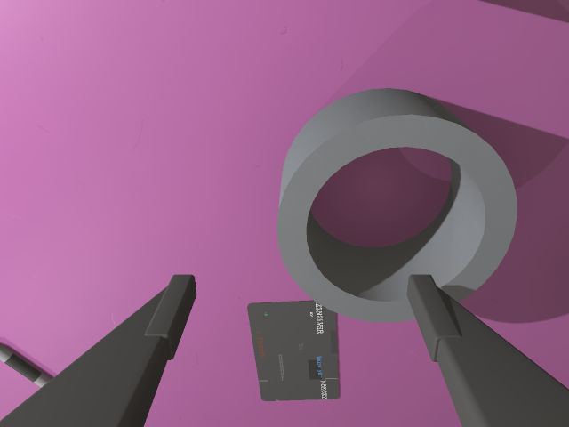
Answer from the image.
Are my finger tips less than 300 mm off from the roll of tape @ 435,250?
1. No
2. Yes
2

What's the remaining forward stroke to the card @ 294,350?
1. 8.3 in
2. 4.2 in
2

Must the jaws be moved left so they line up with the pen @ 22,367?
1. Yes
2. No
1

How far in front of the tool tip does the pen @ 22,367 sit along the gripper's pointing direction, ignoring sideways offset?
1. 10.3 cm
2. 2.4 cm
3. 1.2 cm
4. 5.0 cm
1

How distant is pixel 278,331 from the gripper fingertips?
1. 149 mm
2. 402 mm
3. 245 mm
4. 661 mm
1

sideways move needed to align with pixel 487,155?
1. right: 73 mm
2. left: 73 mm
1

